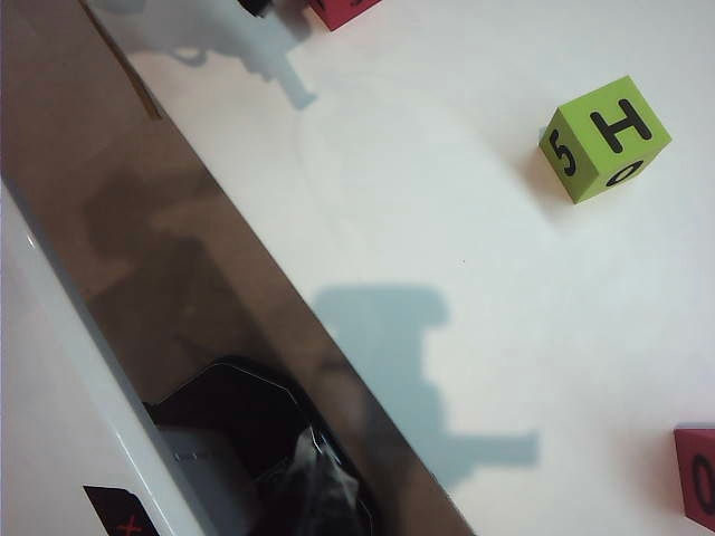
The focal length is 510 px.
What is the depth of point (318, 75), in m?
0.397
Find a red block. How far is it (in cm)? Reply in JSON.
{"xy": [694, 443], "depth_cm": 29.2}
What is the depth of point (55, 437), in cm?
34.8
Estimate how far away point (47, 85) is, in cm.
131.6
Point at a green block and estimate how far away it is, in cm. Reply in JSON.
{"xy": [601, 139], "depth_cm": 31.2}
